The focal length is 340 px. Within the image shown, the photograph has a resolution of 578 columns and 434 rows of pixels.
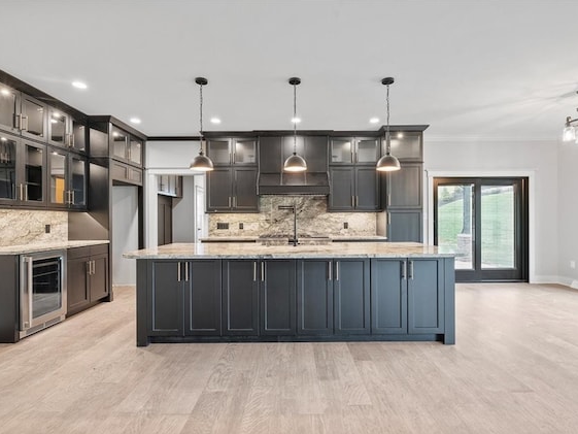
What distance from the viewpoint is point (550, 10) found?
245 cm

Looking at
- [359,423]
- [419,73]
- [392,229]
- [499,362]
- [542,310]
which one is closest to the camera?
[359,423]

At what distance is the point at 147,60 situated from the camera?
10.6 feet

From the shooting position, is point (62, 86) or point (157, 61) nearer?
point (157, 61)

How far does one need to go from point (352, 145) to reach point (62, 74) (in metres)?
4.14

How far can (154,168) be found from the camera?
610 centimetres

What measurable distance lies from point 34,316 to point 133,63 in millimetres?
2774

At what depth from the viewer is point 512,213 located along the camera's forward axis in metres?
6.23

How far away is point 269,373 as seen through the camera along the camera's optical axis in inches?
103

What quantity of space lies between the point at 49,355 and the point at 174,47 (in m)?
2.95

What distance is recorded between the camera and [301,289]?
327cm

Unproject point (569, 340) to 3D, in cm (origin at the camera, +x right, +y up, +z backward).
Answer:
(273, -121, -328)

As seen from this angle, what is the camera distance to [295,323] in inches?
128

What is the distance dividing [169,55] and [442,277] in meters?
3.32

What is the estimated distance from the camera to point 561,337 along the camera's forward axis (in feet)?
11.0

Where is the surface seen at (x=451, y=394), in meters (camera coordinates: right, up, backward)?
(1.11, -1.21, -2.29)

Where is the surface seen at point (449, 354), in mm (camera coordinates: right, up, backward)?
(1428, -1216, -2993)

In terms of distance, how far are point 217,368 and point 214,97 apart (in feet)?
10.2

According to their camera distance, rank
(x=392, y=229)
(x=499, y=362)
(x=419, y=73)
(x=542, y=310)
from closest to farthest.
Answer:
(x=499, y=362) < (x=419, y=73) < (x=542, y=310) < (x=392, y=229)

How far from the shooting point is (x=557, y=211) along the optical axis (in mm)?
6088

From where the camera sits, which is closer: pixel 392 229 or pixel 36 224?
pixel 36 224

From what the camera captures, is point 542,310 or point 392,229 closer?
point 542,310

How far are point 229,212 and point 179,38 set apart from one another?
3.41m
